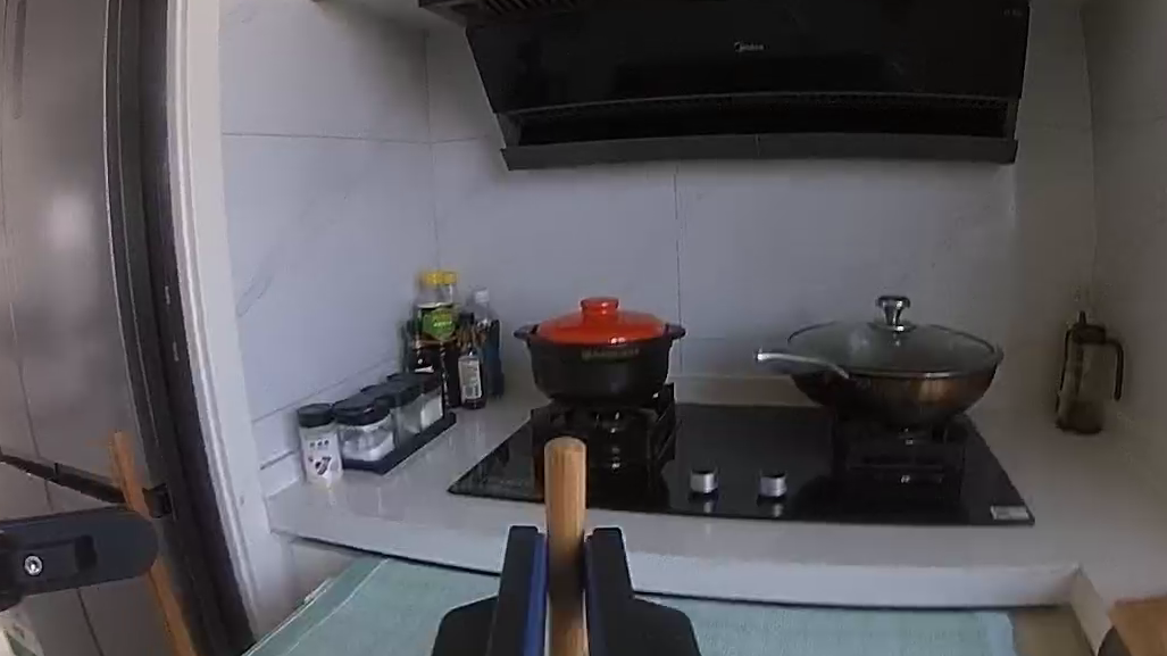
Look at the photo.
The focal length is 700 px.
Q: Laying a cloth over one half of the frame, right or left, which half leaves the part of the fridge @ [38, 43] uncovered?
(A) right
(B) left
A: (A)
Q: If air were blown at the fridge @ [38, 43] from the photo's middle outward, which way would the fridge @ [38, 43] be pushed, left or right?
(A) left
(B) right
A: (A)
